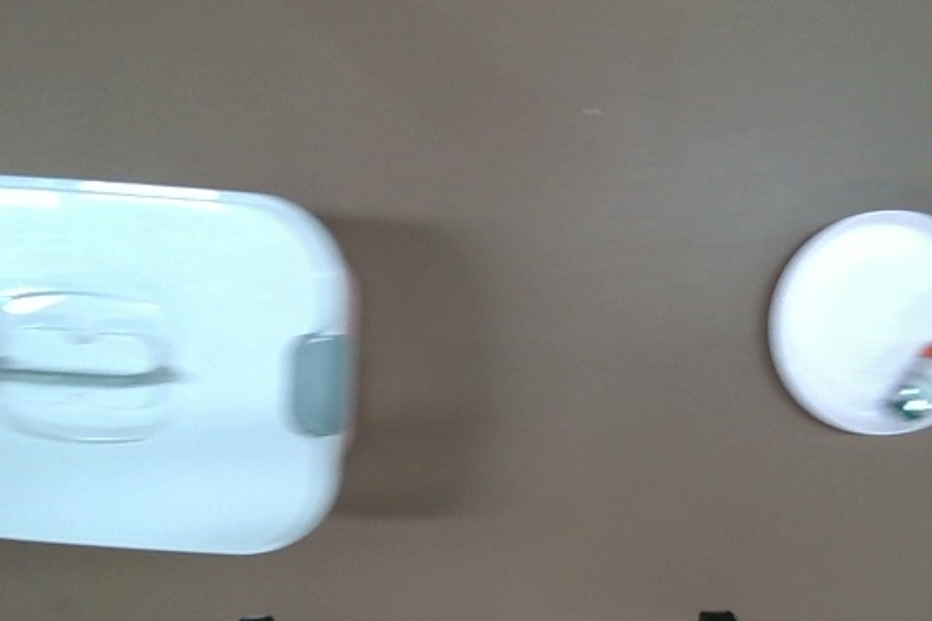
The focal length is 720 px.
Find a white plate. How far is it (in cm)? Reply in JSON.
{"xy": [886, 283], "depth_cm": 59.7}
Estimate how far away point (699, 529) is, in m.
0.624
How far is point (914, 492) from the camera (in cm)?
61.6
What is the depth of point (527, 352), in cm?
61.3
